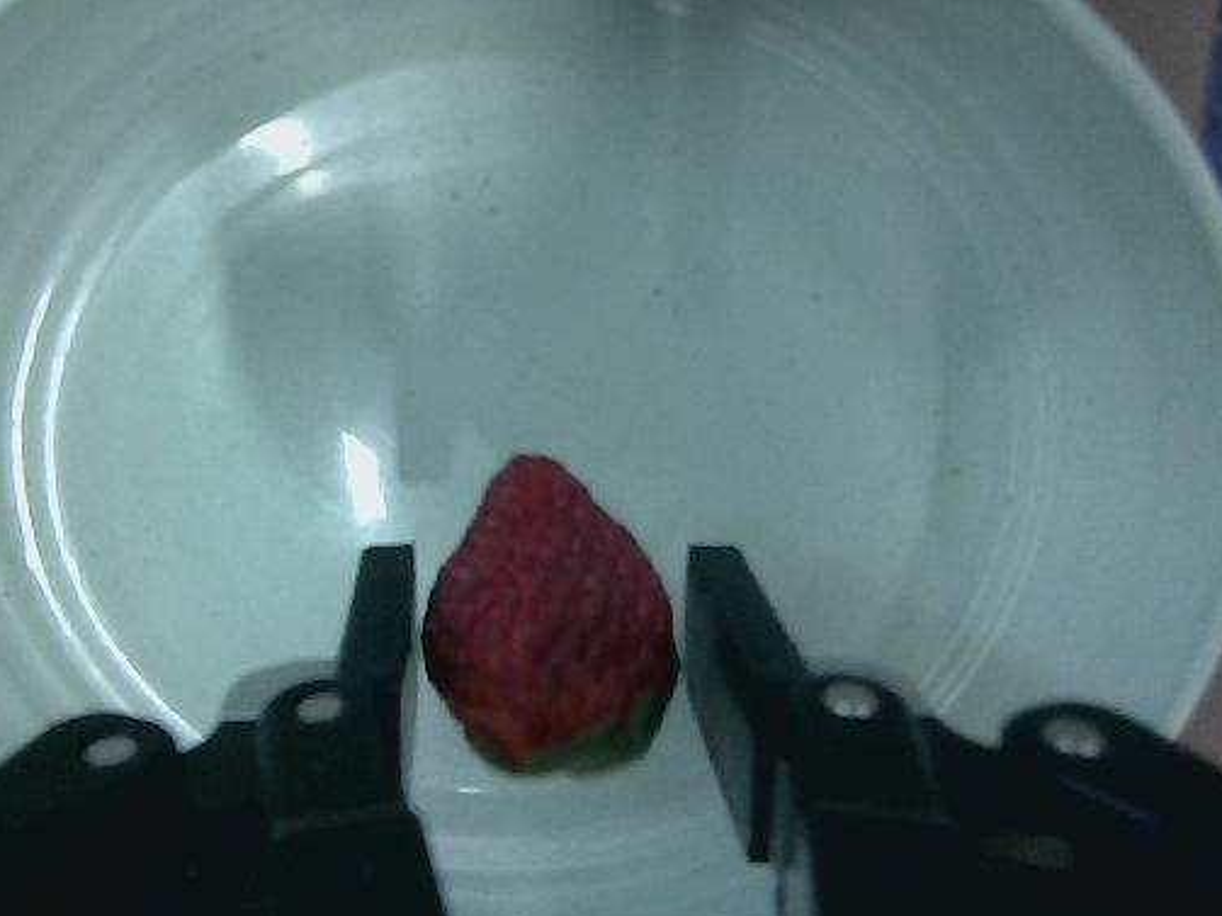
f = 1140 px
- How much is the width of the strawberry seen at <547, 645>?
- It's about 1.3 in across.
